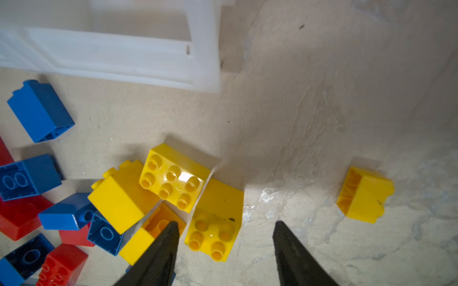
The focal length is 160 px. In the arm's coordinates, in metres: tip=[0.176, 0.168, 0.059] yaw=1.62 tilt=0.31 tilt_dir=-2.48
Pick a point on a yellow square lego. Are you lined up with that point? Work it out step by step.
Yellow square lego: pixel (215, 223)
Spot straight below the gripper: (227, 222)
Gap right in the image ~ -0.008 m
Gap up in the image ~ -0.001 m
Image right, in the arm's axes = (cos(yaw), sin(yaw)) = (cos(1.62), sin(1.62)) = (-0.049, 0.999)
Image up, in the arm's axes = (-sin(yaw), cos(yaw)) = (-0.999, -0.049)
Move = gap right * image right + gap up * image up = -0.008 * (-0.049, 0.999) + (-0.001) * (-0.999, -0.049) = (0.001, -0.008) m
New position = tip + move = (0.176, 0.168) + (0.001, -0.008) = (0.177, 0.160) m
Distance to move = sqrt(0.001**2 + (-0.008)**2) = 0.008 m
Lined up (within 0.02 m)? 0.008 < 0.02, so yes
